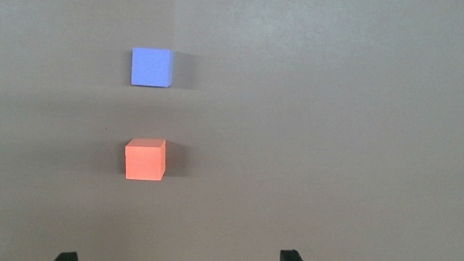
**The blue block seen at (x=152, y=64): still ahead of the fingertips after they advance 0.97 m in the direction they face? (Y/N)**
N

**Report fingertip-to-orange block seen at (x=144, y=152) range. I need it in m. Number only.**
0.437

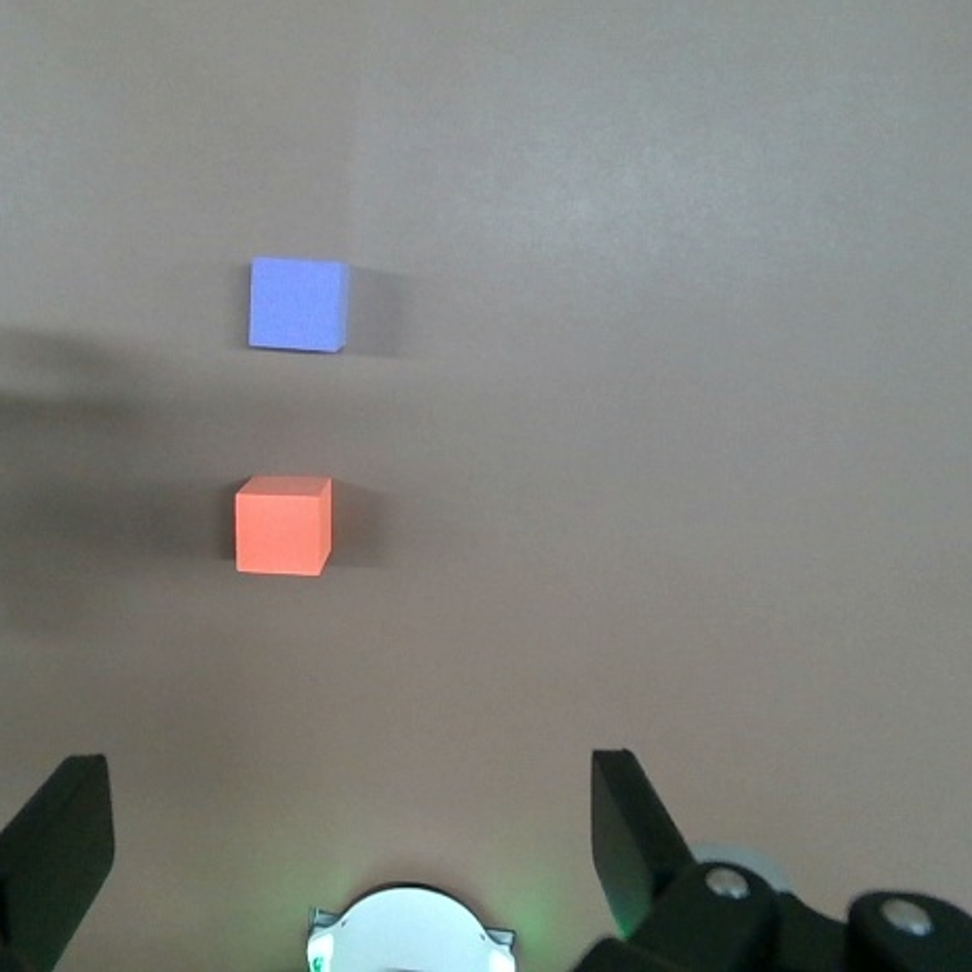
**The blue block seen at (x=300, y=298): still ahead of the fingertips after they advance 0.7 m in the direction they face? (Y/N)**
N

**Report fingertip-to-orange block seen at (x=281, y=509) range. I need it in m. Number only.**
0.435

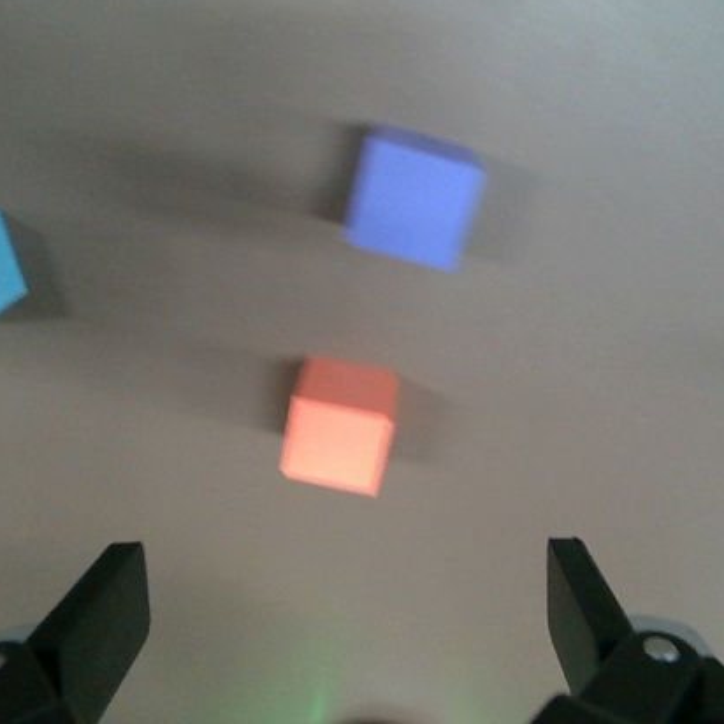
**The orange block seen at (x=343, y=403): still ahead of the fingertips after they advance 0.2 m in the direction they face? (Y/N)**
Y

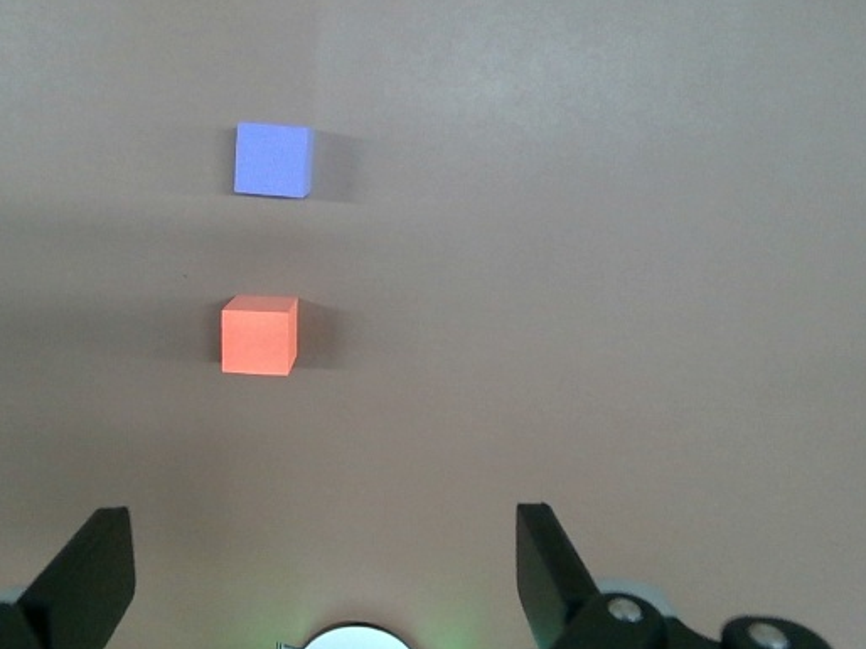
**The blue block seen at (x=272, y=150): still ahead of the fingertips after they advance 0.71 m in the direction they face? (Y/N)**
N

